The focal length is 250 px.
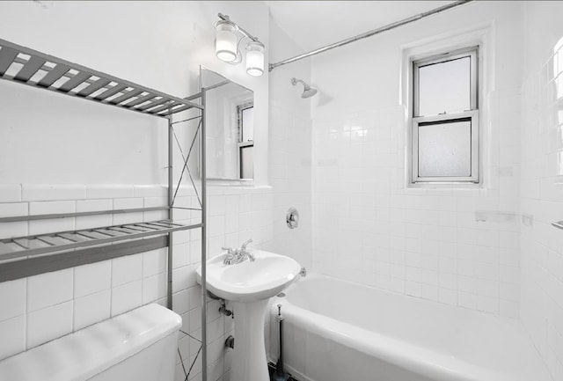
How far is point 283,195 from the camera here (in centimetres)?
195

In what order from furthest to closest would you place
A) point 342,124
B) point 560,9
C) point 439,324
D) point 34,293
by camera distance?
point 342,124
point 439,324
point 560,9
point 34,293

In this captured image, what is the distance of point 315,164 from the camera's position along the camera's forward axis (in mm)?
2348

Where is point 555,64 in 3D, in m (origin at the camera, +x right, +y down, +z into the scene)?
(1.21, -0.55, 1.10)

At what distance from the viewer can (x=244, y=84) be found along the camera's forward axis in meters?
1.56

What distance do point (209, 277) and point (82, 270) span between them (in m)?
0.46

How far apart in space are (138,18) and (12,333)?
117cm

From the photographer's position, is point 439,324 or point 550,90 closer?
point 550,90

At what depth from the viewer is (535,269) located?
130 centimetres

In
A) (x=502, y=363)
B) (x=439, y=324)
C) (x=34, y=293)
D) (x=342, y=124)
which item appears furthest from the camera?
(x=342, y=124)

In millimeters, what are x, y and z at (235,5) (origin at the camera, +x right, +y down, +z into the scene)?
(-276, -1104, 1493)

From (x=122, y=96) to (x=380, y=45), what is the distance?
1.96 m

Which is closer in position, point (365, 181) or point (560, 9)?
point (560, 9)

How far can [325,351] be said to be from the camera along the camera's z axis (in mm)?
1371

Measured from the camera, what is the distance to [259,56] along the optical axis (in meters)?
1.45

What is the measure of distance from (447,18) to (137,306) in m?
2.55

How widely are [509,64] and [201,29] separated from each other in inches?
74.0

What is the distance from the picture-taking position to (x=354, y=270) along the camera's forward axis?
2129 mm

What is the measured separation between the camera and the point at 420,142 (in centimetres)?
203

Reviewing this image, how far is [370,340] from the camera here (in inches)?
48.2

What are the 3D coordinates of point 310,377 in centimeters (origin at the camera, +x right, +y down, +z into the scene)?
(17, 109, 146)

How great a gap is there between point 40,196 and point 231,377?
1178mm
